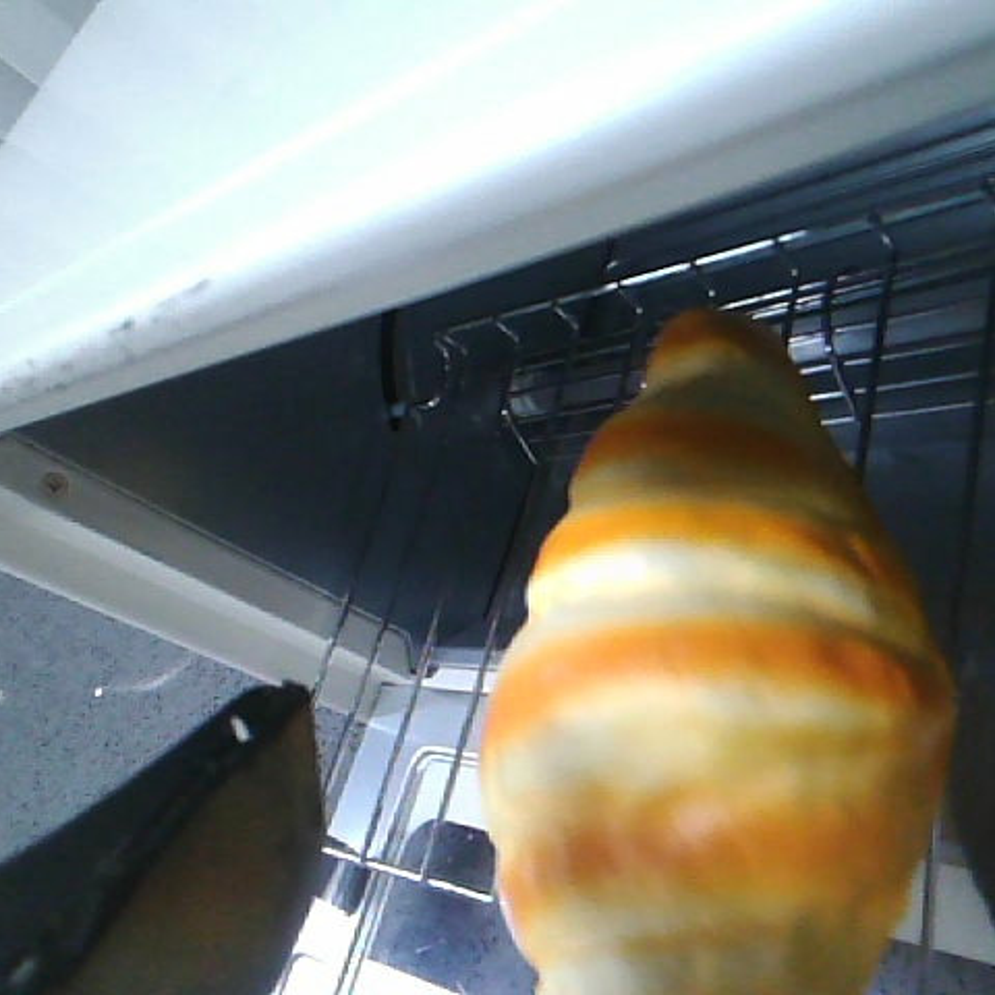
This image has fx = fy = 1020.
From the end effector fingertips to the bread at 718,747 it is 1.0 centimeters.
